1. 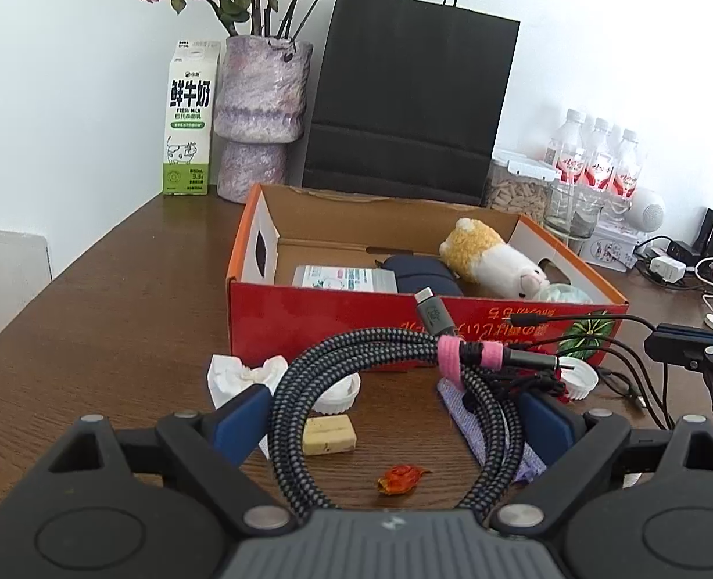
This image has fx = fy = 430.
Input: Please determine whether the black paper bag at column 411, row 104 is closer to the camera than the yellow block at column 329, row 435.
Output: No
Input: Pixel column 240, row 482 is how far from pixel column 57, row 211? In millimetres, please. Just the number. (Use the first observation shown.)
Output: 915
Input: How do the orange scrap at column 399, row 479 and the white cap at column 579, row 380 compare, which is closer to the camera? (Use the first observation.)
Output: orange scrap
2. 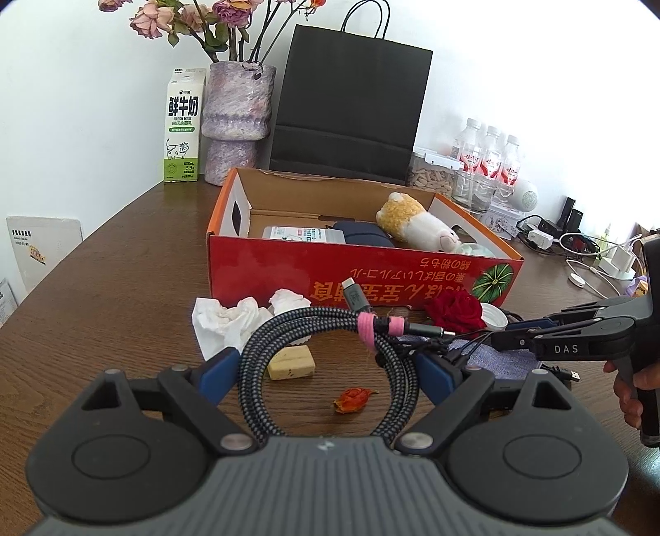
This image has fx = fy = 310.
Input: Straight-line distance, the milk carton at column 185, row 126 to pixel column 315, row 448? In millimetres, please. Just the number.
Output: 606
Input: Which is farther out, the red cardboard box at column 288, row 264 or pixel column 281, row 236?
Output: pixel column 281, row 236
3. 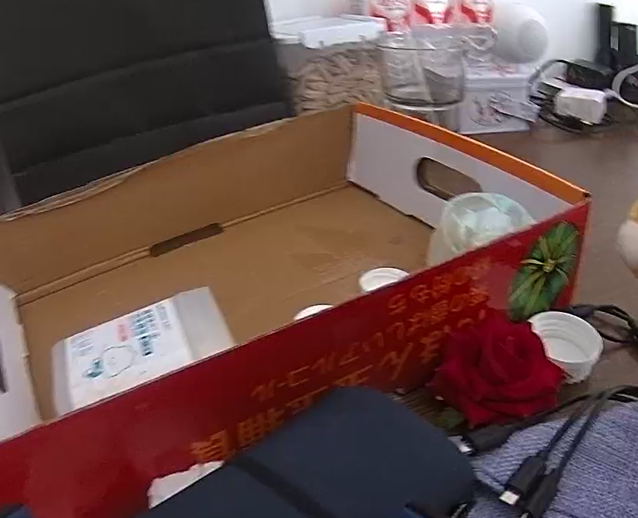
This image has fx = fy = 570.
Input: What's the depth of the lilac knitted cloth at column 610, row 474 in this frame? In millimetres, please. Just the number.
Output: 198
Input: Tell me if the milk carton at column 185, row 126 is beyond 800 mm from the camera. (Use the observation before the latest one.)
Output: No
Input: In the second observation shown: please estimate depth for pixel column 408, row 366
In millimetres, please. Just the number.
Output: 137
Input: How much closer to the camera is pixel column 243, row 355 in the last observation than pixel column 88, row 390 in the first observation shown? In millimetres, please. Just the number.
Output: 55
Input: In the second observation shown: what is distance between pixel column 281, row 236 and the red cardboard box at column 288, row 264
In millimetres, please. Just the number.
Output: 63
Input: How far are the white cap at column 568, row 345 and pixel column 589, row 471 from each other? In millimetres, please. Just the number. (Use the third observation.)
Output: 80
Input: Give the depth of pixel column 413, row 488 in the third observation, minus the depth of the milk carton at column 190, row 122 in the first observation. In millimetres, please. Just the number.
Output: -396
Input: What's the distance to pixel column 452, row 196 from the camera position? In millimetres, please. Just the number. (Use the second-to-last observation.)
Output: 557
